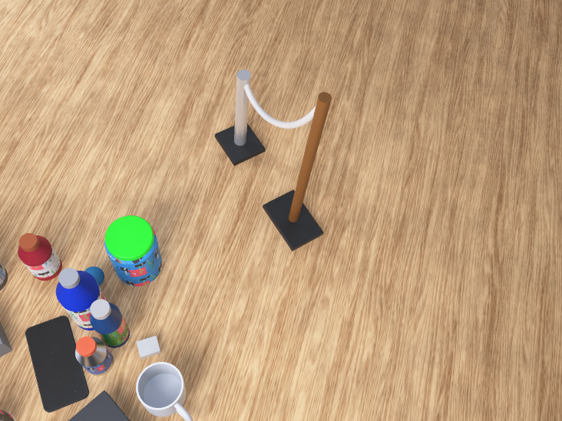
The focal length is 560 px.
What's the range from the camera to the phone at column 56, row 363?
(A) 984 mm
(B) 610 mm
A

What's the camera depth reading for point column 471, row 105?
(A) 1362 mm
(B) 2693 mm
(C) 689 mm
A

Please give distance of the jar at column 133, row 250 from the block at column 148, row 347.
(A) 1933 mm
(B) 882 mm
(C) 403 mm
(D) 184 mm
D

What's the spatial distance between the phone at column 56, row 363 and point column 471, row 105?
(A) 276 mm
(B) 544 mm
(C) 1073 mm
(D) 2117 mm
C

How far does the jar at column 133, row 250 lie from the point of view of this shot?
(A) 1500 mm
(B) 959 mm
B

